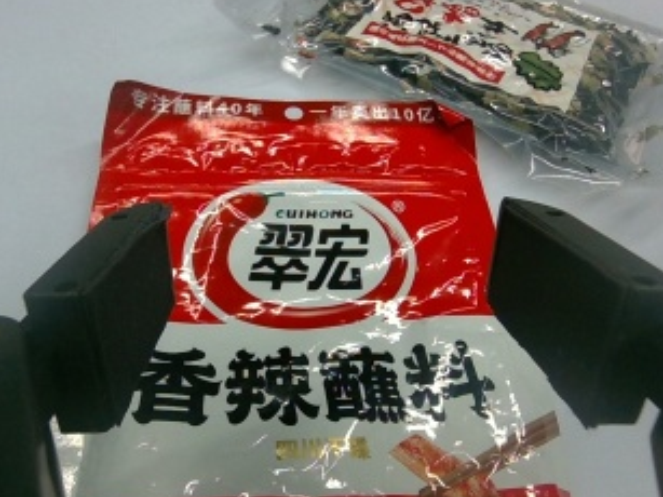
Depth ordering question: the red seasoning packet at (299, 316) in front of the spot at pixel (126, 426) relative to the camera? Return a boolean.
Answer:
false
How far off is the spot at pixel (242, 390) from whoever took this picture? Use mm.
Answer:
138 millimeters
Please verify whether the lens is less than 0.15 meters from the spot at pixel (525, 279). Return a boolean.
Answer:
true
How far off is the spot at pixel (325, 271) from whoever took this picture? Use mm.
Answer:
173 millimeters
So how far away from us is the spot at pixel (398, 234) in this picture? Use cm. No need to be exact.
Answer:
18 centimeters
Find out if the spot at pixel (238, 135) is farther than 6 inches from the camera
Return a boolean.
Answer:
true
